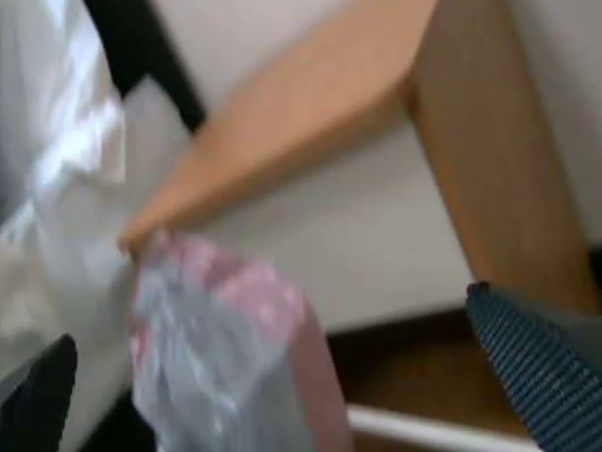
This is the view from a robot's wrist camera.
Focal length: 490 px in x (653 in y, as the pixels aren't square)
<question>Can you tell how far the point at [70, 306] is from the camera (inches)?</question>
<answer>22.8 in</answer>
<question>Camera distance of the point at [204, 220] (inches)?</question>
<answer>19.2 in</answer>
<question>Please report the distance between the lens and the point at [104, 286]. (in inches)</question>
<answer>24.3 in</answer>
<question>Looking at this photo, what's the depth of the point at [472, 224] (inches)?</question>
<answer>16.3 in</answer>
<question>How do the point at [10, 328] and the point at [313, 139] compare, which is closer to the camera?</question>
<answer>the point at [313, 139]</answer>
